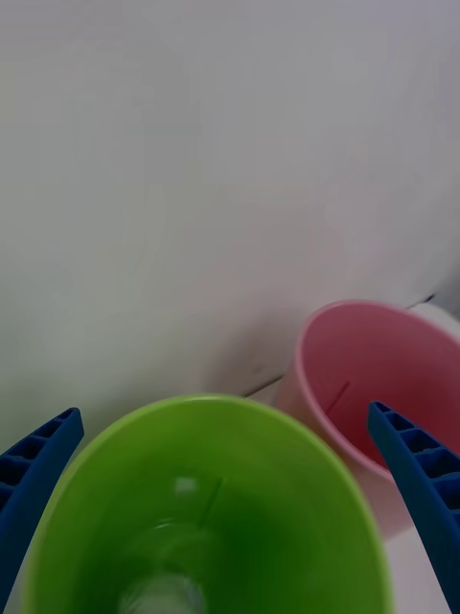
Query: Point 414,376 vs point 335,44: how much deeper into the scene is the first?
Result: 13.0 centimetres.
Query: How much more distant than point 115,163 is point 29,427?
Result: 9.3 centimetres.
Query: What's the distance to point 150,475 from the camera position?
Result: 25.7 centimetres.
Query: distance from camera to point 258,573?
Result: 26.6 centimetres.
Query: For this image, determine the depth of point 309,82.
Result: 22.7 centimetres.
Query: What distance is there between point 258,573 and point 309,82?
Result: 33.0 centimetres.
